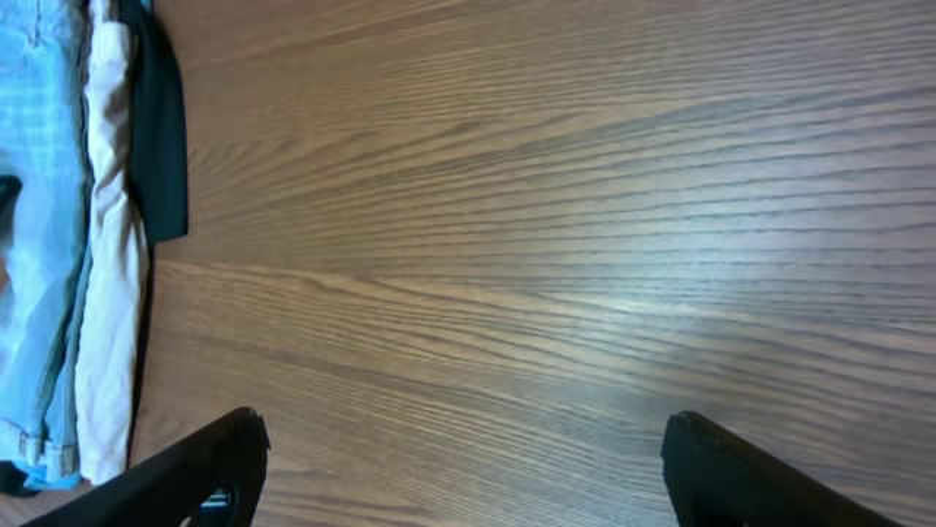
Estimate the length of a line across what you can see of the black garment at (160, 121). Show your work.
True size ~ 5.5 cm
Opposite edges: (132, 123), (183, 120)
Size in the image = sqrt((183 - 132)**2 + (123 - 120)**2) = 51 px
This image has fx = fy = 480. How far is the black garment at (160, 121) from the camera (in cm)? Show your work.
Distance = focal length * true size / size in the image = 480 * 5.5 / 51 = 51.8 cm
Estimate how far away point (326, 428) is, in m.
0.39
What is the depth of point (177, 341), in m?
0.49
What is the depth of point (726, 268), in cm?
26.7
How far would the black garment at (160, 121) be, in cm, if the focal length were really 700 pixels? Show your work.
Distance = focal length * true size / size in the image = 700 * 5.5 / 51 = 75.5 cm
